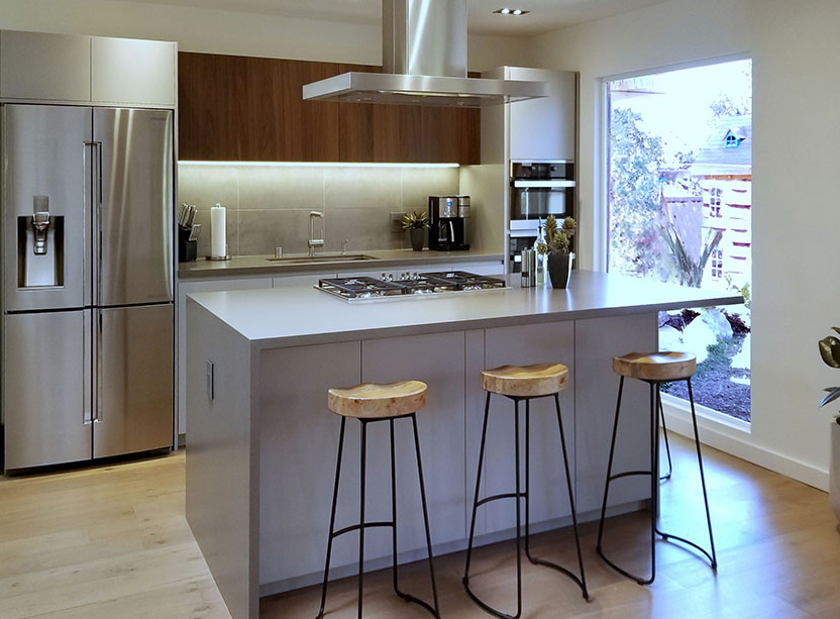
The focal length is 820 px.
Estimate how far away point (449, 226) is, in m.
5.91
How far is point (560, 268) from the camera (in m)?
3.90
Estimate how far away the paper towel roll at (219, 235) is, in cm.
524.2
